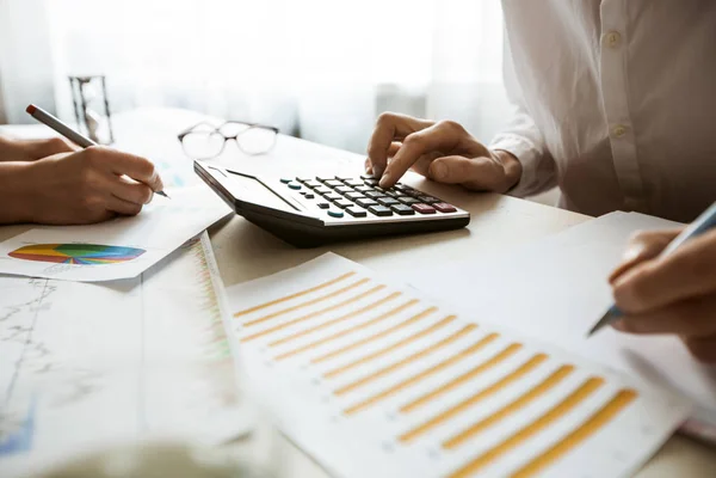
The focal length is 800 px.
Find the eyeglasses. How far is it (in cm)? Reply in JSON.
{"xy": [224, 133], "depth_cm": 93.4}
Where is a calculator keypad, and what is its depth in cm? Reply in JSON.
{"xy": [365, 197], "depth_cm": 55.6}
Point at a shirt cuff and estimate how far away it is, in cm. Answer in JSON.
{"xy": [523, 158], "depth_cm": 71.3}
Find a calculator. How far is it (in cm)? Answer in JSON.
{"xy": [331, 207], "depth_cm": 53.0}
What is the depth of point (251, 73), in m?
1.256
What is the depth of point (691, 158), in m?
0.643
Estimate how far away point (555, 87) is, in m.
0.717
